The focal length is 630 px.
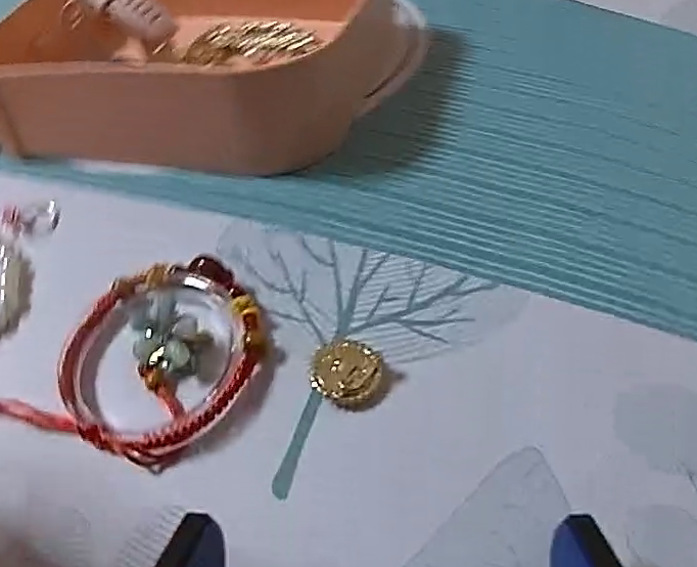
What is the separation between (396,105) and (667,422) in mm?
165

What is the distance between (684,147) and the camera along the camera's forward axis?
0.773 feet

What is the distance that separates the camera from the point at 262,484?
0.153 m

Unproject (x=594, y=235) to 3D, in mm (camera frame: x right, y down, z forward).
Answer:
(83, -18, 203)

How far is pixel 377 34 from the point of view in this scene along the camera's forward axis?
251mm

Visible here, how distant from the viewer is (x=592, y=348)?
0.174 m

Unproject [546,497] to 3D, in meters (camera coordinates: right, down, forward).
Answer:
(0.050, 0.053, 0.146)

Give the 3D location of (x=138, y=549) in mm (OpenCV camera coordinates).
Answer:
(-55, 66, 143)

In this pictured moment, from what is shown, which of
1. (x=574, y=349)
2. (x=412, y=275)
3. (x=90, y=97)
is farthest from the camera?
(x=90, y=97)

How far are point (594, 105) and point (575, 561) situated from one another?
21.4cm

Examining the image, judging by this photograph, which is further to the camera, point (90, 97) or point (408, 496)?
point (90, 97)

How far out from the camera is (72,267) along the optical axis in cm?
20.7

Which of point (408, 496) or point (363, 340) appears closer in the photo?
point (408, 496)

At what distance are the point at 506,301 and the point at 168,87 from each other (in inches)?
5.30

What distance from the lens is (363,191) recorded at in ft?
0.725

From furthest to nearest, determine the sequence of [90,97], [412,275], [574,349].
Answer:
[90,97]
[412,275]
[574,349]

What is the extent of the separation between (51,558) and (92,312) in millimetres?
77

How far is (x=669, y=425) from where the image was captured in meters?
0.155

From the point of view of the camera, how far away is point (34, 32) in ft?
0.898

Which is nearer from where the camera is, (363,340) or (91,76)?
(363,340)

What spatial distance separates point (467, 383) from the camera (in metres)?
0.169

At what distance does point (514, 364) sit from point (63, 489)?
0.433 ft

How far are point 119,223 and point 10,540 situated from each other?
0.118 meters
